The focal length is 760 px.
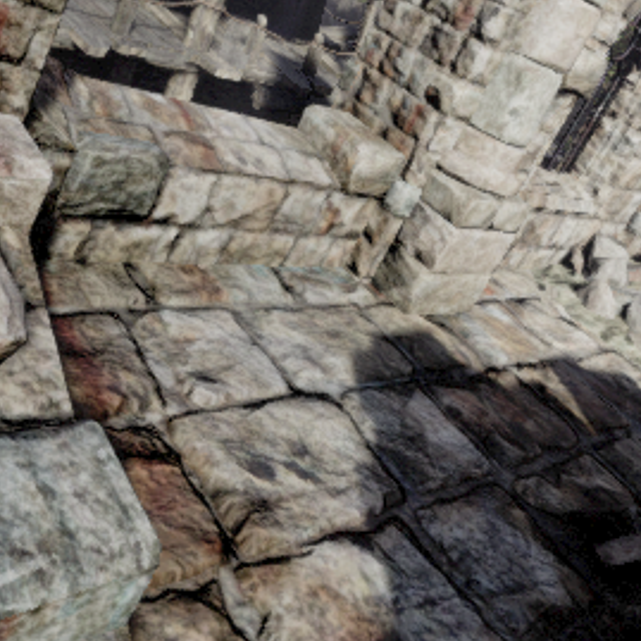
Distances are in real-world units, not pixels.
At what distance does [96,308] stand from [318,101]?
9834 mm

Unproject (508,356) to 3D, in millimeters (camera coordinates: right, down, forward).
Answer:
(1717, 280, 7051)

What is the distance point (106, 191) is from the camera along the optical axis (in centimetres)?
489

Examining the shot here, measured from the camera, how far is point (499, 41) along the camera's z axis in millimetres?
5902

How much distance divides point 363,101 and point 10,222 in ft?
13.7

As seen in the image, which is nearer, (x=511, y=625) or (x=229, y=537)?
(x=229, y=537)

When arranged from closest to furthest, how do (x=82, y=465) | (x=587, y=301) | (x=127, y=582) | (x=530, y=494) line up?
(x=127, y=582)
(x=82, y=465)
(x=530, y=494)
(x=587, y=301)

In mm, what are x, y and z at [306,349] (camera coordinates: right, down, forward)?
(-97, 167, 5587)

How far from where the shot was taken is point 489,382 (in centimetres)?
644

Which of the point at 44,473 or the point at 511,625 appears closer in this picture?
the point at 44,473

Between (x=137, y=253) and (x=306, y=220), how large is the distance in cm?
150

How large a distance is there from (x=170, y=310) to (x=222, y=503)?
1.61 meters

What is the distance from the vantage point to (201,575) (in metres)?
3.65

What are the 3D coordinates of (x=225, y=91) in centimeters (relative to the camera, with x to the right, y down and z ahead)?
(-199, -481, 1540)

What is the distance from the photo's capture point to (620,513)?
5102mm

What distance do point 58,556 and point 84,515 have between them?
171 millimetres

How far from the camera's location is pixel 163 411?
14.4 ft

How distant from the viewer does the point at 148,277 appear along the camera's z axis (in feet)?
17.8

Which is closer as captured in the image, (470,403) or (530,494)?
(530,494)

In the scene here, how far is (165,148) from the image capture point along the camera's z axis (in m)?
5.18

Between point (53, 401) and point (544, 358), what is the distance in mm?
5369

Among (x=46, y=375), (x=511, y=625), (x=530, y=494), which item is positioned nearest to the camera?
(x=46, y=375)

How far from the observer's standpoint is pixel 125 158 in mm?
4822
